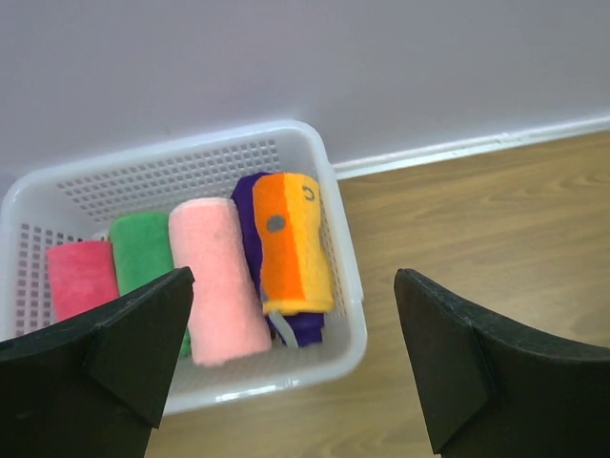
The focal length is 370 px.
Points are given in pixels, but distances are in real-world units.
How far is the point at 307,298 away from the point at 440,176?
0.27 m

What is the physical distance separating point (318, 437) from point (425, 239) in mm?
263

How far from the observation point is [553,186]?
0.48m

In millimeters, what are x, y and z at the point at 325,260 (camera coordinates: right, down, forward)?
(18, 25, 369)

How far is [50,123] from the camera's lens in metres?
0.33

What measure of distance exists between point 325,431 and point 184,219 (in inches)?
10.96

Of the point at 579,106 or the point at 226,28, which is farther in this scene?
the point at 579,106

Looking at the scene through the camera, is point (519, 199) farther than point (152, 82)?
Yes

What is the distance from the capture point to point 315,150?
0.39 metres

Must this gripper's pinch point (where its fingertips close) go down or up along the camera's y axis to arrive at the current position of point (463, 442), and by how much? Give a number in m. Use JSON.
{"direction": "down", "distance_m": 0.033}

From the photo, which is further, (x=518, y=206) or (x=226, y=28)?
(x=518, y=206)

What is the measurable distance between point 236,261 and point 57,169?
21.4 cm

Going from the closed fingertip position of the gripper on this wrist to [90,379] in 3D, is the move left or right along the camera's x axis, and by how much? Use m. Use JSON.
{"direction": "left", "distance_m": 0.041}

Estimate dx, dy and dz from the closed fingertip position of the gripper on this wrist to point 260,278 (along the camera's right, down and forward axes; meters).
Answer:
(-0.040, 0.027, 0.217)

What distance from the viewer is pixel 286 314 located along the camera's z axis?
0.35 metres

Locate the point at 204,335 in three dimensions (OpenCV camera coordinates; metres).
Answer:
(-0.102, 0.100, 0.368)

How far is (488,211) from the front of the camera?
47.2cm

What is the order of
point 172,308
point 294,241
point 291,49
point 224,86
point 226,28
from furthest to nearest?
point 294,241 → point 224,86 → point 291,49 → point 226,28 → point 172,308

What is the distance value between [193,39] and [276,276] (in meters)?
0.20

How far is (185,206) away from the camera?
40.7cm

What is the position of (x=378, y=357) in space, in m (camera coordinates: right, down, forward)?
(0.082, 0.141, 0.428)

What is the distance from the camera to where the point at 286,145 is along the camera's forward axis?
0.41 m

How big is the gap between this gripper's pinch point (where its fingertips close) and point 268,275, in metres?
0.21

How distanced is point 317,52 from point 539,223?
35.2cm

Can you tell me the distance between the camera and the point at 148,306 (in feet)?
0.36

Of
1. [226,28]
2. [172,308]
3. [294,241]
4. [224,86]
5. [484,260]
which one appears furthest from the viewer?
[484,260]

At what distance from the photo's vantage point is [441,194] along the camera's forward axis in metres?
0.48
